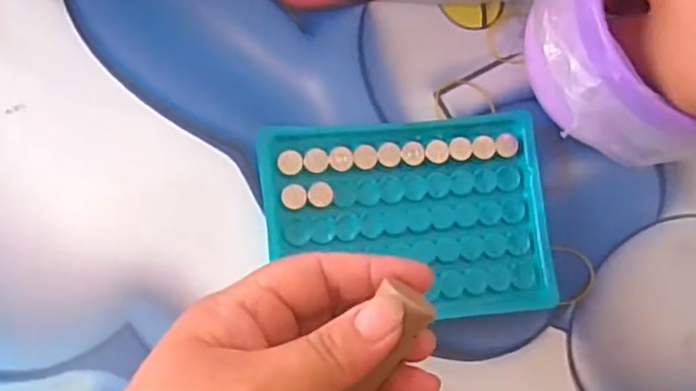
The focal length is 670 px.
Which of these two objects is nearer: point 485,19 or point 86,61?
point 86,61

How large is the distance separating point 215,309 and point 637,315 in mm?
217

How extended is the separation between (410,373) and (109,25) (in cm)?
20.8

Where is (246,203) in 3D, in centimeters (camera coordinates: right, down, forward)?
(-4.6, 0.4, 30.4)

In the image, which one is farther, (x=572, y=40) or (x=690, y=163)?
(x=690, y=163)

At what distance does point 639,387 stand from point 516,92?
15.6cm

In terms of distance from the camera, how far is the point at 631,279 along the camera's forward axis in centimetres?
33.6

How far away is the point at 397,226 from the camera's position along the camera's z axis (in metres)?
0.314

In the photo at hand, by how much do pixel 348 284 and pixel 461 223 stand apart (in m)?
0.093

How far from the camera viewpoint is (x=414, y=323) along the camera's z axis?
22.9 centimetres

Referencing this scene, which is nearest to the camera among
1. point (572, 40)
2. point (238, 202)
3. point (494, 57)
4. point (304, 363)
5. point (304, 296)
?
point (304, 363)

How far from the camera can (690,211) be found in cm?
34.8

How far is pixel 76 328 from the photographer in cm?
28.8

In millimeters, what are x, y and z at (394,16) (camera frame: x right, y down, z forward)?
(23, -90, 336)

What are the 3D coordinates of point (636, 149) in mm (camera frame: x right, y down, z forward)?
(121, -19, 279)

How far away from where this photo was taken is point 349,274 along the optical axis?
24.4 cm

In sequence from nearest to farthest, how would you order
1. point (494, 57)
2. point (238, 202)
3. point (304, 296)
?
point (304, 296) → point (238, 202) → point (494, 57)

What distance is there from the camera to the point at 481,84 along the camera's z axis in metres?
0.338

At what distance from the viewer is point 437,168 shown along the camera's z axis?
319mm

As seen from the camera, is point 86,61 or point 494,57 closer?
point 86,61

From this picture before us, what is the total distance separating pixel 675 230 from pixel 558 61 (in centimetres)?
13.0

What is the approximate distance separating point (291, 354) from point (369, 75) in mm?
161

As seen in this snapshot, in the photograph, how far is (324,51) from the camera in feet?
1.074
